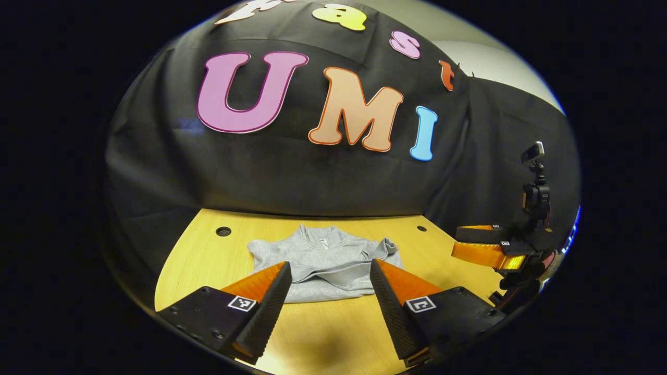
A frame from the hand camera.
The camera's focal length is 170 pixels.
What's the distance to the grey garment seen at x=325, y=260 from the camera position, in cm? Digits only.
42.3
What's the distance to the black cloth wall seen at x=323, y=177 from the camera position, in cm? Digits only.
55.5
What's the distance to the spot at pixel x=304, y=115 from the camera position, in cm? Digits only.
43.1
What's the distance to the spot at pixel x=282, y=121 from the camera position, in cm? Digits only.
42.0
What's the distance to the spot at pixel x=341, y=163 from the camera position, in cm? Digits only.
55.1
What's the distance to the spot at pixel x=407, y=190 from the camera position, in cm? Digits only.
69.5
